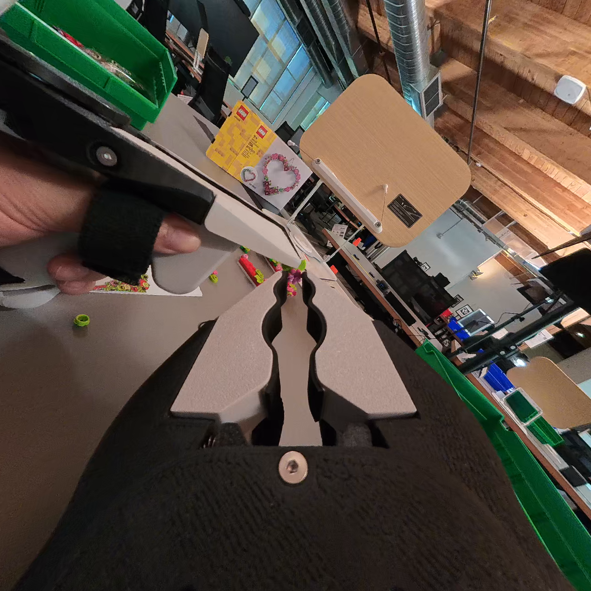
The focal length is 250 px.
Point x=320, y=241 has a depth from the camera of 16.2 ft.
Point x=155, y=196 lies at roughly 0.3 ft from the camera.
A string stretched from point x=440, y=15 to point x=26, y=16 would measure 15.1 ft.
From point x=155, y=196 to point x=52, y=496 it is 0.4 ft.
The direct distance between point x=545, y=126 and point x=320, y=241 works out to 11.5 ft.
